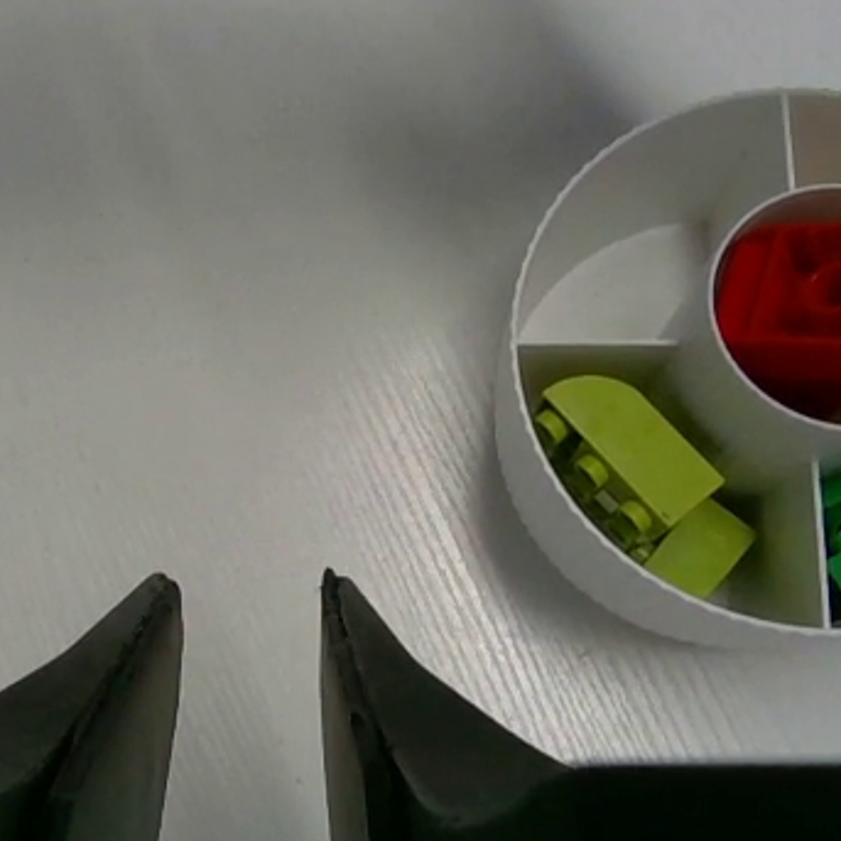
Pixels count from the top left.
- how far is the round white plastic dish at (614,300) away from the gripper tips
Use m. Answer in a sentence.
- The round white plastic dish at (614,300) lies roughly 0.231 m from the fingertips.
